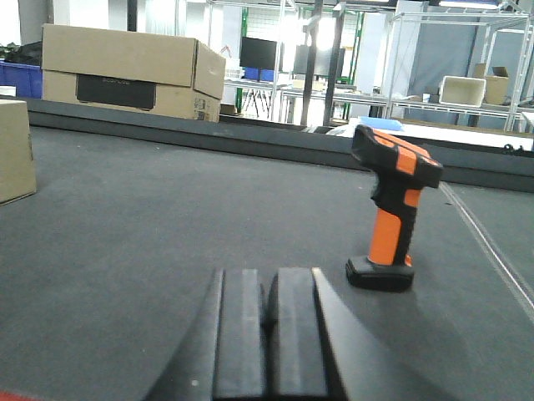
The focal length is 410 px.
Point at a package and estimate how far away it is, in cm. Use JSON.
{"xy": [17, 170], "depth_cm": 66.4}
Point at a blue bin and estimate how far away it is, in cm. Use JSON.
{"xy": [25, 77], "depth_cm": 189.5}
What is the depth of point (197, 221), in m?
0.639
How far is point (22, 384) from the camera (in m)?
0.303
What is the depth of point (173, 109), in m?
1.165
